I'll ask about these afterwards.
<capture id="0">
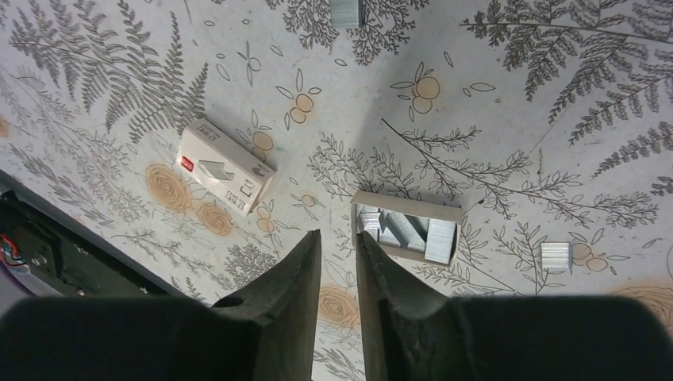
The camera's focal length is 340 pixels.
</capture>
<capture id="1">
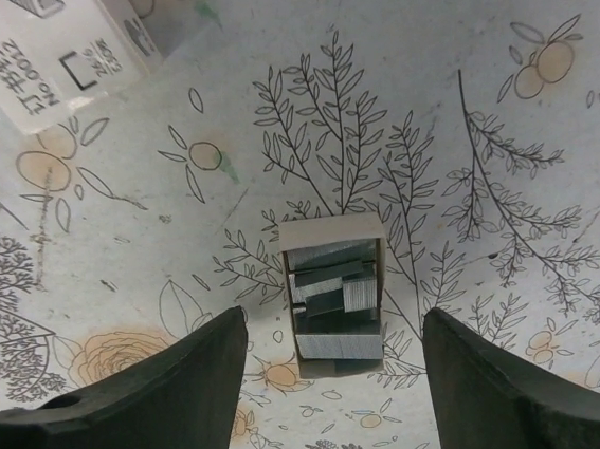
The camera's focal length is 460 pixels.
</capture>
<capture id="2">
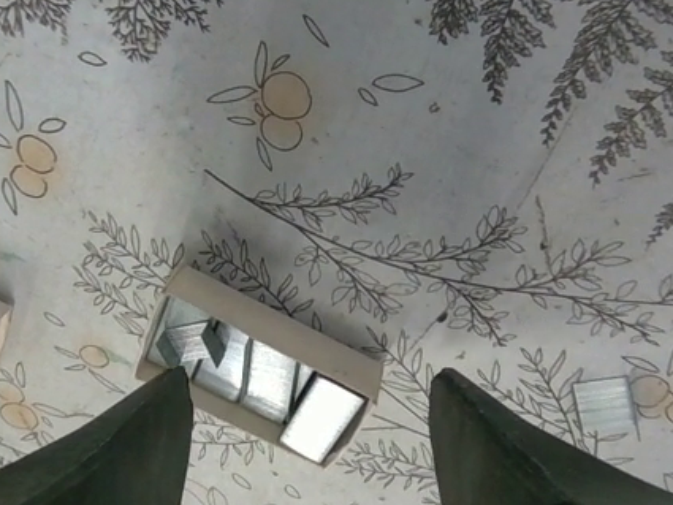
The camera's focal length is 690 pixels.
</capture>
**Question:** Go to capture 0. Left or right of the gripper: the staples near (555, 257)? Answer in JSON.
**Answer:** {"estimate": "right"}

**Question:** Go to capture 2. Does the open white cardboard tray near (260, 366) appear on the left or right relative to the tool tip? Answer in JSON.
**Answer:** {"estimate": "left"}

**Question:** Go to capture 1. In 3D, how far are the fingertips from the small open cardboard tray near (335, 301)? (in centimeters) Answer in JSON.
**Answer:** {"estimate_cm": 1.2}

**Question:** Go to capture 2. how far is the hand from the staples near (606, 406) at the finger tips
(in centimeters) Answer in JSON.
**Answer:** {"estimate_cm": 7.2}

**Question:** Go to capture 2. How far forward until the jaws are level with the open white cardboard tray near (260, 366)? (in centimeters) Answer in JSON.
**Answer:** {"estimate_cm": 1.2}

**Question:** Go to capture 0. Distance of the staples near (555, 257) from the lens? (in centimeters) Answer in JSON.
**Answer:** {"estimate_cm": 16.6}

